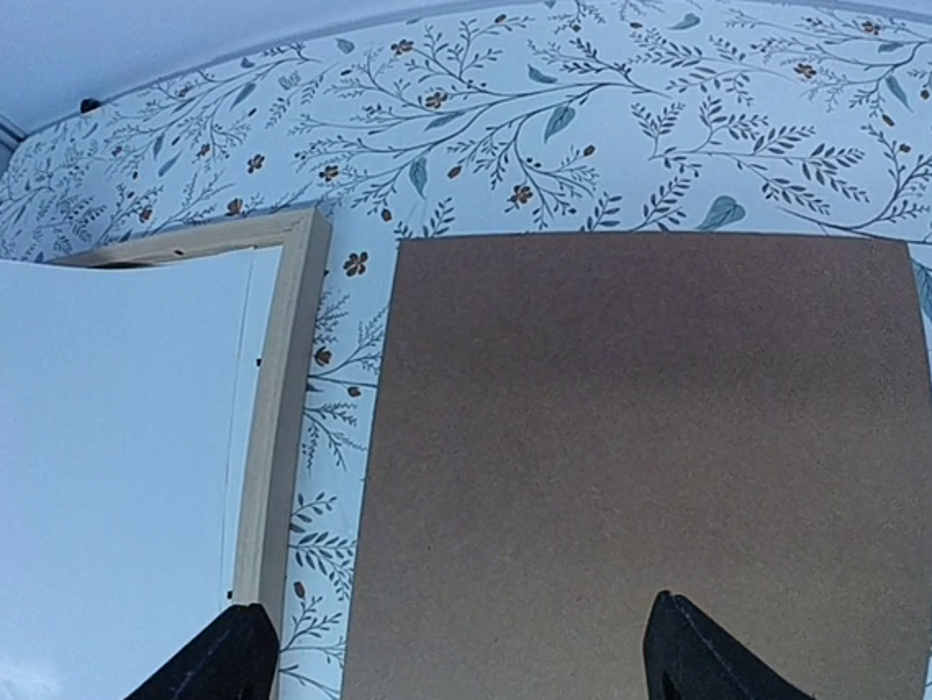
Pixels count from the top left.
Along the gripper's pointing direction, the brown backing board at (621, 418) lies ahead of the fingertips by 6.3 inches.
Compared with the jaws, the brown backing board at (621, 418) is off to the right.
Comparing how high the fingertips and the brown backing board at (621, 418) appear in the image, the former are lower.
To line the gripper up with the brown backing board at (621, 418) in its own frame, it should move 3.3 inches to the right and 2.1 inches down.
